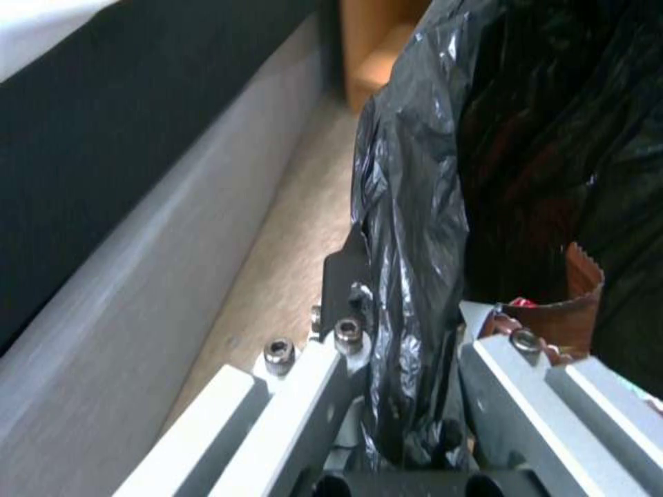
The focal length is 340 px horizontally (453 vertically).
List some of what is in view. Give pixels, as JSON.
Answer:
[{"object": "bin", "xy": [414, 208]}]

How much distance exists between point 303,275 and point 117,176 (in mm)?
258

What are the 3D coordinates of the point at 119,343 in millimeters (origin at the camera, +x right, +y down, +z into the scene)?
(-214, 69, 335)

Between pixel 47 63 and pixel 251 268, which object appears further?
pixel 251 268

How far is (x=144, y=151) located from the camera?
0.335 meters

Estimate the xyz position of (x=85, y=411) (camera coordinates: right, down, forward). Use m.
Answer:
(-0.231, 0.113, 0.312)

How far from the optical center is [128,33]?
282 millimetres

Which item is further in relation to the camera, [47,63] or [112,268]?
[112,268]

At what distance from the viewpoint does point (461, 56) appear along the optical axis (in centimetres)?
12.6

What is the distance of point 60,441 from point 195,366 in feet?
0.547

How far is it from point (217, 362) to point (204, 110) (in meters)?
0.241

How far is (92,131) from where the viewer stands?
0.279m

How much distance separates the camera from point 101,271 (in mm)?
304

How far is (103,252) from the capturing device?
1.017ft

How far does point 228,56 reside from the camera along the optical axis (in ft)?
1.355

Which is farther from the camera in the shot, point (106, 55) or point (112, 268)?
point (112, 268)

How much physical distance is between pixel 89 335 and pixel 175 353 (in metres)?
0.136

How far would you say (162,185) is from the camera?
355 millimetres
